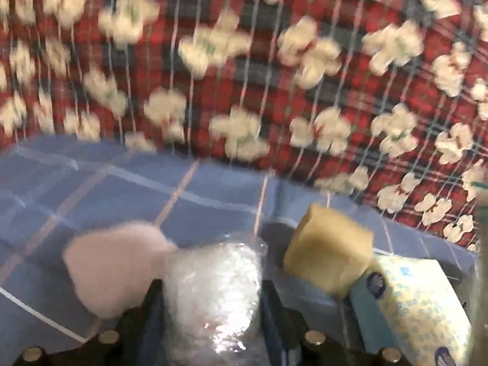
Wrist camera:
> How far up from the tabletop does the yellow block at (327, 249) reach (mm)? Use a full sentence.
In this pose, the height of the yellow block at (327, 249) is 53 millimeters.
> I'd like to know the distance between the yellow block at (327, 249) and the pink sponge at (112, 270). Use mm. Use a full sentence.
The yellow block at (327, 249) and the pink sponge at (112, 270) sit about 152 millimeters from each other.
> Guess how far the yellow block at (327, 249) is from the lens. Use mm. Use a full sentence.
From where the picture was taken, the yellow block at (327, 249) is about 186 millimeters away.
